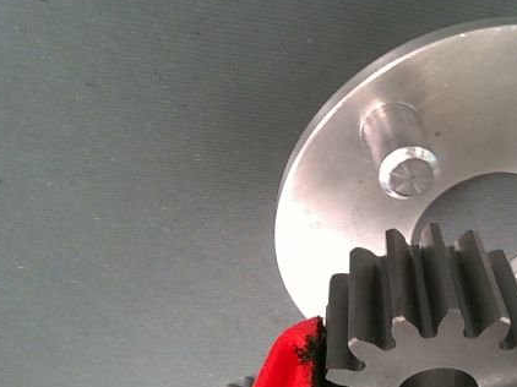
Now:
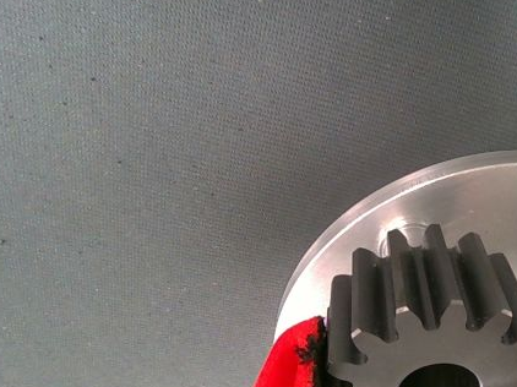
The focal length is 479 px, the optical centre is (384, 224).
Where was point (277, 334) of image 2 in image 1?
[273, 238]
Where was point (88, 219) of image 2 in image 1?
[72, 148]
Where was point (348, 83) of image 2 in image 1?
out of view
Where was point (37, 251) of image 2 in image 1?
[32, 187]
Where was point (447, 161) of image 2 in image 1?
[406, 38]
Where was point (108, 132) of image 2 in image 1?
[70, 55]
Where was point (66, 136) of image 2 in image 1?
[31, 64]
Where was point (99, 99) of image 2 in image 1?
[54, 20]
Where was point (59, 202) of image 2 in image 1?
[40, 134]
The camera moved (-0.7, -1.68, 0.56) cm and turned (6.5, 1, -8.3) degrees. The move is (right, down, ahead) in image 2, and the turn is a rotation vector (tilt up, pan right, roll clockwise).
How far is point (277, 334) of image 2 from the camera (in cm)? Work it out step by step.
Same point in image 1: (273, 238)
Lens distortion: small
Corrected for the turn = (273, 238) rotated by (-6.5, -1, 8.3) degrees = (258, 276)
Disparity in y = 276 − 334 = -58 px
Pixels from centre = 276 − 224 = 52 px
Depth = (focal length × move down − pixels from centre × move ahead) ÷ disparity = (479 × (-1.68) − 52 × 0.56) ÷ (-58) = (-804.72 − 29.12) ÷ (-58) = -833.84 ÷ (-58) = 14.4 cm
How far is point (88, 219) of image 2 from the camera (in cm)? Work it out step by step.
Same point in image 1: (72, 148)
Lens distortion: small
Corrected for the turn = (72, 148) rotated by (-6.5, -1, 8.3) degrees = (76, 158)
Disparity in y = 158 − 219 = -61 px
Pixels from centre = 158 − 224 = -66 px
Depth = (focal length × move down − pixels from centre × move ahead) ÷ disparity = (479 × (-1.68) − (-66) × 0.56) ÷ (-61) = (-804.72 − (-36.96)) ÷ (-61) = -767.76 ÷ (-61) = 12.6 cm
